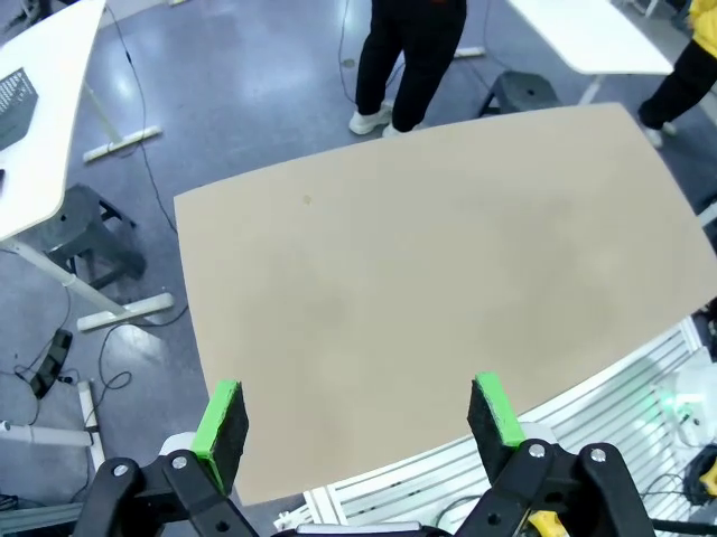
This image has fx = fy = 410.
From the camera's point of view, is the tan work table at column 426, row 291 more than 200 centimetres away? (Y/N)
N
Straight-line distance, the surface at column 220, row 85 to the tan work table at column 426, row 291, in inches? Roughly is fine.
approximately 79 inches
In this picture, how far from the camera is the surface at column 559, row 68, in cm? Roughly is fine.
approximately 221 centimetres
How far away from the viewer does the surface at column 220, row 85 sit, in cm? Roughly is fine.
approximately 208 centimetres
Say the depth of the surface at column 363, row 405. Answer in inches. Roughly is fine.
approximately 25 inches
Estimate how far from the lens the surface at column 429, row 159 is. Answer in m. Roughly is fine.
approximately 0.81 metres
